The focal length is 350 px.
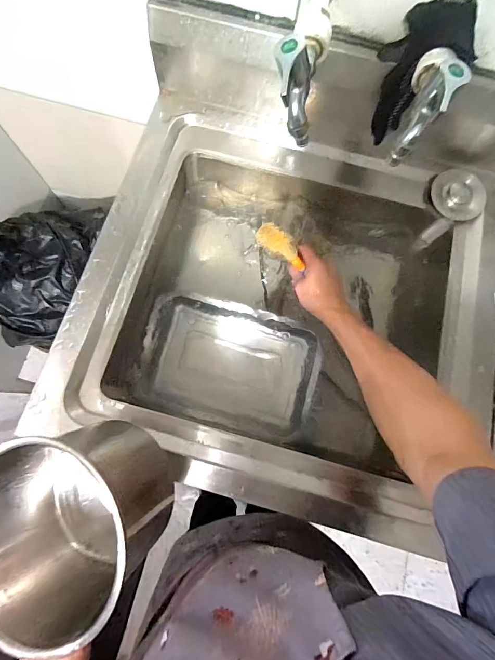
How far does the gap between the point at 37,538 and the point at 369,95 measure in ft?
2.460

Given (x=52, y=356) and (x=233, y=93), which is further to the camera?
(x=233, y=93)

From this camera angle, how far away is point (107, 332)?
1.602 ft

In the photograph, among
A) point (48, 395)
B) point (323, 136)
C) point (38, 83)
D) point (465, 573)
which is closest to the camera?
point (465, 573)

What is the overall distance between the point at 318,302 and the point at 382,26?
365mm

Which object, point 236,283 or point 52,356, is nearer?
point 52,356

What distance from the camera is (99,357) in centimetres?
48.0

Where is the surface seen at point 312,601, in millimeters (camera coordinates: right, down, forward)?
(51, 214, 296)

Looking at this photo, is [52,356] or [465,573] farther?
[52,356]

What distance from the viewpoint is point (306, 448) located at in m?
0.606

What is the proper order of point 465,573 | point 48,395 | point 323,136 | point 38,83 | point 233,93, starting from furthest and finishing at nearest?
1. point 38,83
2. point 323,136
3. point 233,93
4. point 48,395
5. point 465,573

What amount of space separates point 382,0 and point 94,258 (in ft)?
1.590

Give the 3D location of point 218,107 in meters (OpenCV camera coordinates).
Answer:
(-0.049, -0.371, 0.556)

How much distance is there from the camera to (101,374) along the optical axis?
47.7cm

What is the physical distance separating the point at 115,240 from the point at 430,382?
1.489 feet

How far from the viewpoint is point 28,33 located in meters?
0.757

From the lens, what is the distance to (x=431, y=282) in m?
0.580

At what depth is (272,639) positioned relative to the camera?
27.8 cm

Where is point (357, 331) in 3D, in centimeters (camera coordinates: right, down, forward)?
(15.2, 0.1, 49.5)

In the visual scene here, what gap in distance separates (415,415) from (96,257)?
17.89 inches

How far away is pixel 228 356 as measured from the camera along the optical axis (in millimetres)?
651

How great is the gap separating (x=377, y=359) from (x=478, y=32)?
15.88 inches

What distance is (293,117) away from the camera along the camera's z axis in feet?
1.128
